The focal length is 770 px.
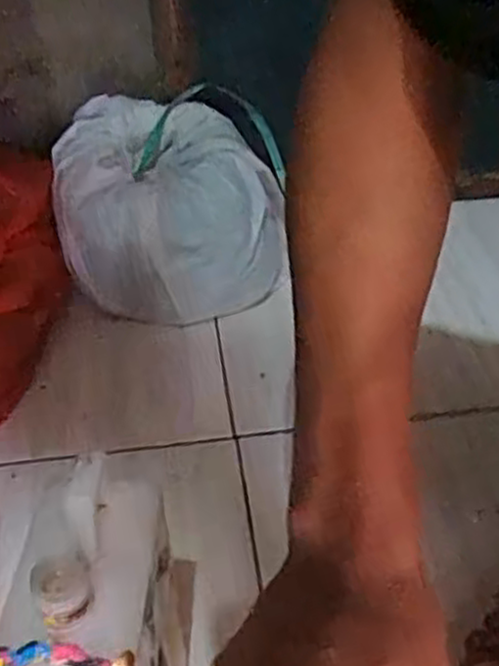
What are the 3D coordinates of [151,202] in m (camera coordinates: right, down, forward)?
(-0.085, -0.113, 0.656)

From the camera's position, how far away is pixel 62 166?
699 mm

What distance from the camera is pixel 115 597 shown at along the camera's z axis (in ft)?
1.086

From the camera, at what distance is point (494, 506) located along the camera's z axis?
596mm

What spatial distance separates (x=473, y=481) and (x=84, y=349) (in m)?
0.355

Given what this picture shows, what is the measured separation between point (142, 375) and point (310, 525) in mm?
440

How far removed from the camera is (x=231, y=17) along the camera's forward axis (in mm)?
791

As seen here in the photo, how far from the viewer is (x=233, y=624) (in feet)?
1.723

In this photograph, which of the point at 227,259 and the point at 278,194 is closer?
the point at 227,259

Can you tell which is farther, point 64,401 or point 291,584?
point 64,401

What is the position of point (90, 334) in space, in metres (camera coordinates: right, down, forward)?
(-0.150, 0.002, 0.717)

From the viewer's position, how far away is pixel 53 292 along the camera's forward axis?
0.700m

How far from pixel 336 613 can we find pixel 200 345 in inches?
19.17

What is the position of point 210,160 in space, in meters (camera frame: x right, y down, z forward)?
(-0.036, -0.158, 0.696)

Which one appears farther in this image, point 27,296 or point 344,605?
point 27,296

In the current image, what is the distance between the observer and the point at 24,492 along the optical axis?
62.6 cm

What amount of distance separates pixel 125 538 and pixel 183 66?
61.0 cm

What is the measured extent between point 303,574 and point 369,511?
0.033m

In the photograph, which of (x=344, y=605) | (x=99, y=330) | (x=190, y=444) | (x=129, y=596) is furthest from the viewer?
(x=99, y=330)

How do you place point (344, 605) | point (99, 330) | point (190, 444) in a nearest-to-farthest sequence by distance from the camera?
point (344, 605)
point (190, 444)
point (99, 330)

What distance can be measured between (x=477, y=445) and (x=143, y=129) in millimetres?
421

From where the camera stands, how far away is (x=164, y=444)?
64.2cm

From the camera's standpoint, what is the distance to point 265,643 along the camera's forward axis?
0.280 meters
